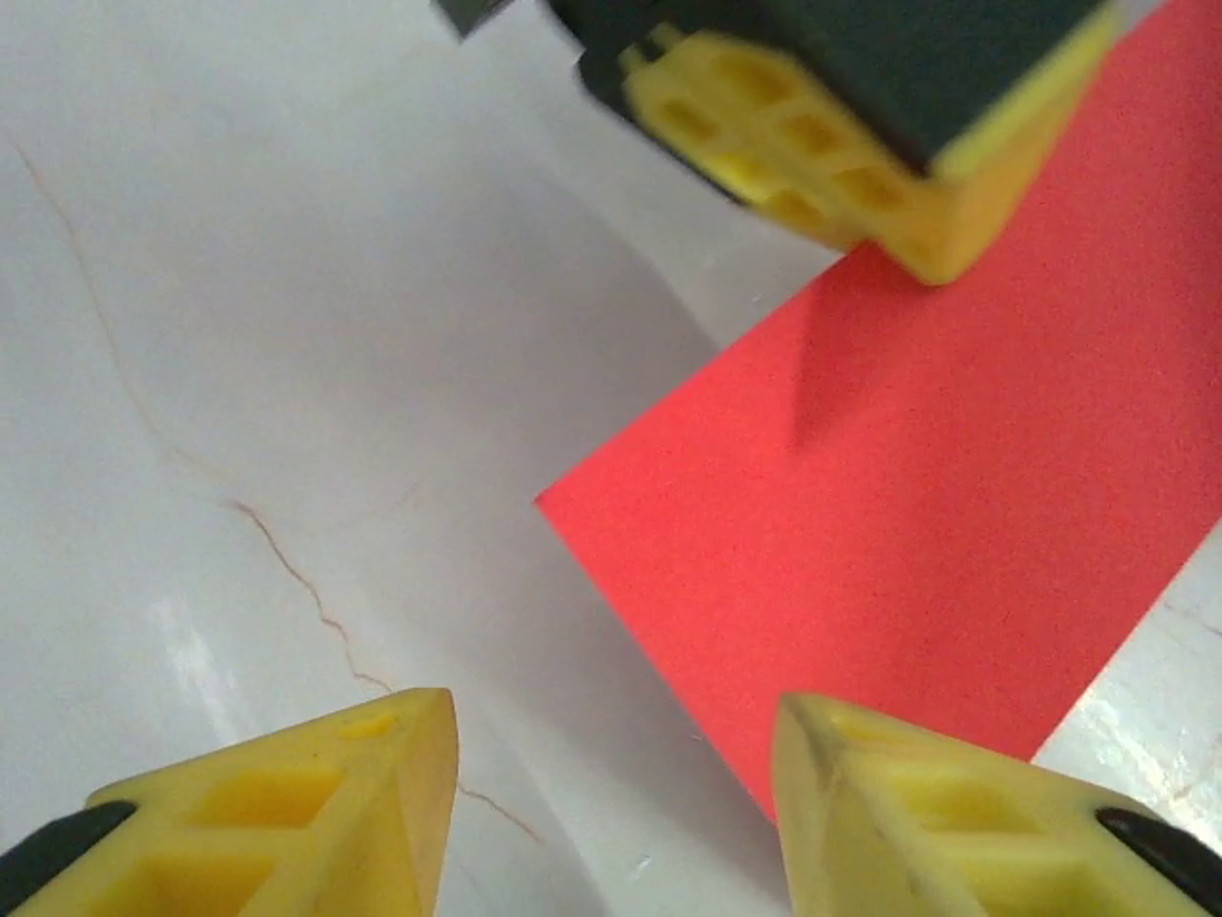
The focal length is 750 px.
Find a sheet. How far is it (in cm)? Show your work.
Position in the image: (917, 480)
Edges: (869, 249), (1151, 609)
Span in pixels = sqrt((1151 - 869)**2 + (609 - 249)**2) = 457 px
Actual span ~ 7.5 cm
Depth = focal length * actual span / span in pixels = 750 * 7.5 / 457 = 12.3 cm
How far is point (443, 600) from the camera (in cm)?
15.6
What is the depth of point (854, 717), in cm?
8.3
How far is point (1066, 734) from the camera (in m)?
0.146
